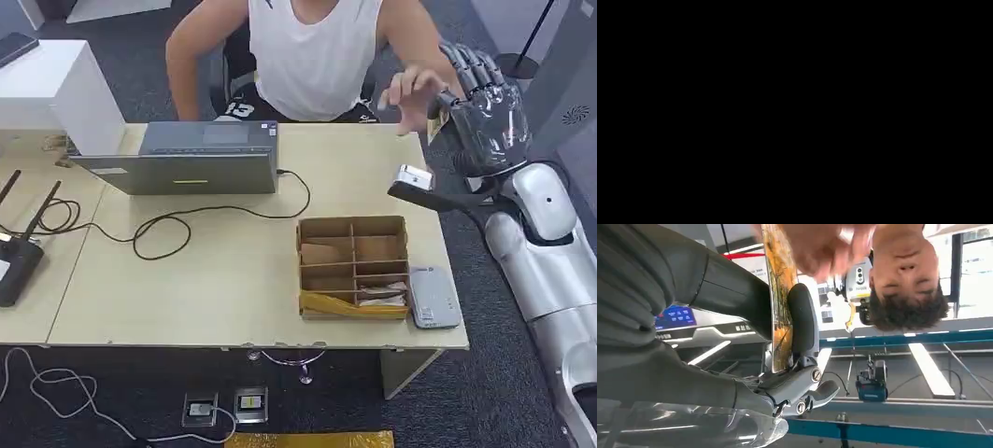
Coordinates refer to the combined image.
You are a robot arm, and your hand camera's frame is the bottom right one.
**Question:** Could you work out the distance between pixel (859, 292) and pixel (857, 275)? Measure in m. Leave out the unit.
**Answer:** 0.15

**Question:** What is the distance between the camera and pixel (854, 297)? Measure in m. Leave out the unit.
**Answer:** 1.76

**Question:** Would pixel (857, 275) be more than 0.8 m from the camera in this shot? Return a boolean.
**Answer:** True

